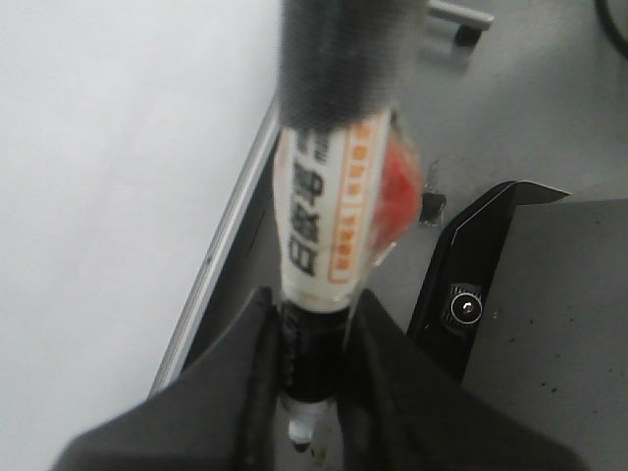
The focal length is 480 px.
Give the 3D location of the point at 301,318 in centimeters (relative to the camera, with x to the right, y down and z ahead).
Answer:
(-0.2, 2.0, 9.1)

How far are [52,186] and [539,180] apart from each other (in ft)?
3.076

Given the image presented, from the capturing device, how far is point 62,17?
25.2cm

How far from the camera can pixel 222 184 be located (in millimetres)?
348

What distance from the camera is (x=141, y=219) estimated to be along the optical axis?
1.011 ft

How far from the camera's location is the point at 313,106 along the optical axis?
0.216 ft

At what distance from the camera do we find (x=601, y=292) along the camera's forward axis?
513mm

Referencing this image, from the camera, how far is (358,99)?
0.214 feet

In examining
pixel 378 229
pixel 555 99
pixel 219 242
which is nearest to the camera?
pixel 378 229

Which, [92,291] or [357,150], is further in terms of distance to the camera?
[92,291]

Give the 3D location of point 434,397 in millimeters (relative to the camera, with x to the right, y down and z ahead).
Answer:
(17, 26, 68)

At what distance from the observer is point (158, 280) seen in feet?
1.070

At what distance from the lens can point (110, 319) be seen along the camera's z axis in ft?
1.006

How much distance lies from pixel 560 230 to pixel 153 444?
668 millimetres

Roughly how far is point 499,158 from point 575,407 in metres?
0.611

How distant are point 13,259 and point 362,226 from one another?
0.249 meters

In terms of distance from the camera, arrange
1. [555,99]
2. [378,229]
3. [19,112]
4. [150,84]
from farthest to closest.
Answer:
1. [555,99]
2. [150,84]
3. [19,112]
4. [378,229]

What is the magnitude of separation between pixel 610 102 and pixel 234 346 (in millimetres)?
1138

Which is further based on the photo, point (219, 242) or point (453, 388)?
point (219, 242)

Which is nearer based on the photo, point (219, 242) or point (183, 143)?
point (183, 143)

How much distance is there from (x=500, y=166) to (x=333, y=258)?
1.000m

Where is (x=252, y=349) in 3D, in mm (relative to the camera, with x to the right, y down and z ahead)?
(-11, 23, 82)

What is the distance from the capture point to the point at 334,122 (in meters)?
0.066
